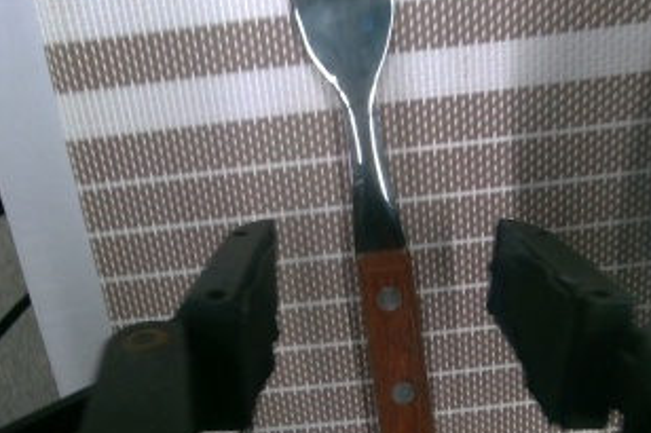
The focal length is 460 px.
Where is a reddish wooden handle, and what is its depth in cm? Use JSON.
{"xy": [383, 267], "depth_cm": 11.5}
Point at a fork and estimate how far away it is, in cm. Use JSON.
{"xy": [343, 1], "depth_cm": 10.5}
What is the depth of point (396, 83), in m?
0.112
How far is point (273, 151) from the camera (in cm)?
11.7
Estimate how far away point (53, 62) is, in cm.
11.0
